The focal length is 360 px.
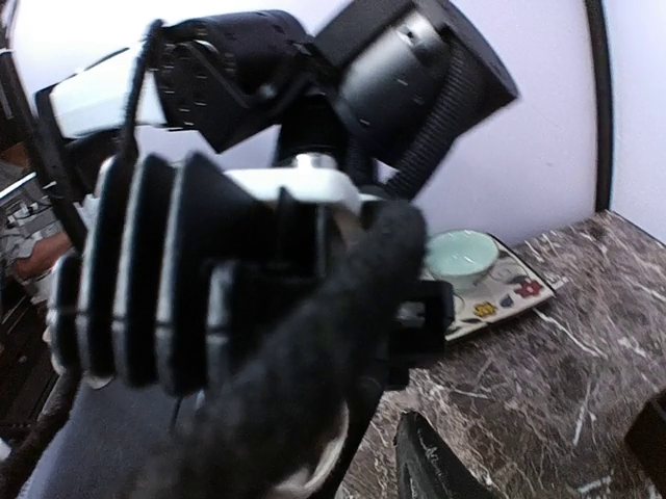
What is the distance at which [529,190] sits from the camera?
1.950 feet

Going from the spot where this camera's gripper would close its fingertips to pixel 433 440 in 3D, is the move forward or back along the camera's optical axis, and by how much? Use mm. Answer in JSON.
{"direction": "back", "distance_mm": 18}

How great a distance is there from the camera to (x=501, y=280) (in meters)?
0.510

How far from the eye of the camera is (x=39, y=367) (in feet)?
6.685

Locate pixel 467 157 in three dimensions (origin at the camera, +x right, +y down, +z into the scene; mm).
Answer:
(245, -157, 558)

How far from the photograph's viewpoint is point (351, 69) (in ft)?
0.413

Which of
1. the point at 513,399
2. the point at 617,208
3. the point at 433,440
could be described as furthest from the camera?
the point at 617,208

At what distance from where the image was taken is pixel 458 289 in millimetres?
504

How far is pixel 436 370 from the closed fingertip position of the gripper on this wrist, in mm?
374

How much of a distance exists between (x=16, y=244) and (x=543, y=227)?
126.4 centimetres

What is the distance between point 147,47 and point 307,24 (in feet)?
1.195

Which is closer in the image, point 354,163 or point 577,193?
point 354,163

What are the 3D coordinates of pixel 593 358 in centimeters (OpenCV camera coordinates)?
(33.9, 13.6, 34.4)

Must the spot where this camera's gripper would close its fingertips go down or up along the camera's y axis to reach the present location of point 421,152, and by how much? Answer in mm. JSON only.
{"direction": "up", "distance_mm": 88}

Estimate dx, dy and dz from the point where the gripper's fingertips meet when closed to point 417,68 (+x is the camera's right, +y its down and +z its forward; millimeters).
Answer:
(32, -114, 15)

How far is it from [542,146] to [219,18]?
629 millimetres

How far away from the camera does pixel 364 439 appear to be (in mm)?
369

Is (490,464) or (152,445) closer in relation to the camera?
(490,464)

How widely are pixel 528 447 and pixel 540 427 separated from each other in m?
0.028

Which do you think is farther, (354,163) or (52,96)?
(52,96)

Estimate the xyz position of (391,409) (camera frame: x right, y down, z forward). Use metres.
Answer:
(0.083, 0.191, 0.395)

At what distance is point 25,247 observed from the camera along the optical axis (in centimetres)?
73.1

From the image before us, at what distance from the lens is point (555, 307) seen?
437 millimetres

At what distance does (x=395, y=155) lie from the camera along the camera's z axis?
0.445 feet

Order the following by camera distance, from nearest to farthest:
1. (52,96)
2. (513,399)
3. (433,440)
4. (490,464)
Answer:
(433,440), (52,96), (490,464), (513,399)

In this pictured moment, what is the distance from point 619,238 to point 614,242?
1.9cm

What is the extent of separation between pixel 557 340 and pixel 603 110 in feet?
1.560
